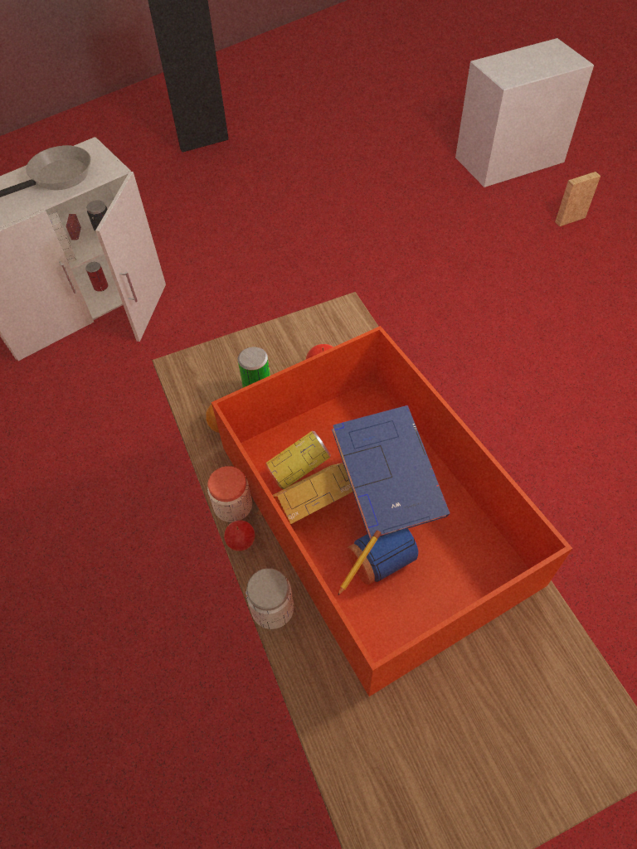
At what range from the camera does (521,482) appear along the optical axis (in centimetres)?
237.6

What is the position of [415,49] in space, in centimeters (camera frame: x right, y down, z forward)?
(60.8, -234.3, 416.1)

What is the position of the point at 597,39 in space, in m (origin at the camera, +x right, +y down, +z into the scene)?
(1.745, -2.409, 4.168)

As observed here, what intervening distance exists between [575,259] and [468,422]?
3.519 feet

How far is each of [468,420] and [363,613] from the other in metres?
1.427

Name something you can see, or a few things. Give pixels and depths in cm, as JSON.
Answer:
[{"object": "jar", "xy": [383, 555], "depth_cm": 122.3}, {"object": "book", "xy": [389, 472], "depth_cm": 126.4}]

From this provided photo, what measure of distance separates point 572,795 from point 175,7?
132.15 inches

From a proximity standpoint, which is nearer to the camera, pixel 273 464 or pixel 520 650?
pixel 520 650

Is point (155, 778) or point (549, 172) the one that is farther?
point (549, 172)

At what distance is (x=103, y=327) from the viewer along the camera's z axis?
2.869 metres

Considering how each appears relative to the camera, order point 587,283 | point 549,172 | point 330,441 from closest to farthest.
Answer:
point 330,441, point 587,283, point 549,172

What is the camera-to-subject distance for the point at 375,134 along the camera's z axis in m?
3.640

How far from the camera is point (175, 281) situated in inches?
118.88

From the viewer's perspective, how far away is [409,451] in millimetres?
1283

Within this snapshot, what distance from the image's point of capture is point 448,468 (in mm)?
1419

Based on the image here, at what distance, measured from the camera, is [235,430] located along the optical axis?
1429 millimetres

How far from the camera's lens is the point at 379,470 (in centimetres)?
126.3

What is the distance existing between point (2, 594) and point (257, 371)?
1348 mm
